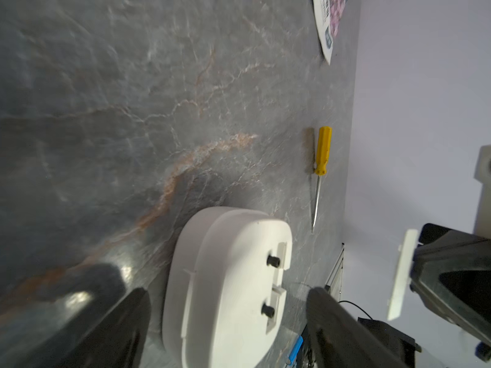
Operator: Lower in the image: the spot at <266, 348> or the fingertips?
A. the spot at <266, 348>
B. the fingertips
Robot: A. the spot at <266, 348>
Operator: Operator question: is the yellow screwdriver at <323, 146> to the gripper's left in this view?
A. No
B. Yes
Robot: A. No
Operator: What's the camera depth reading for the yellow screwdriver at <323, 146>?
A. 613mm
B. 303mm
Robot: B. 303mm
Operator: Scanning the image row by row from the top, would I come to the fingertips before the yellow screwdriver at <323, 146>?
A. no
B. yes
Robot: A. no
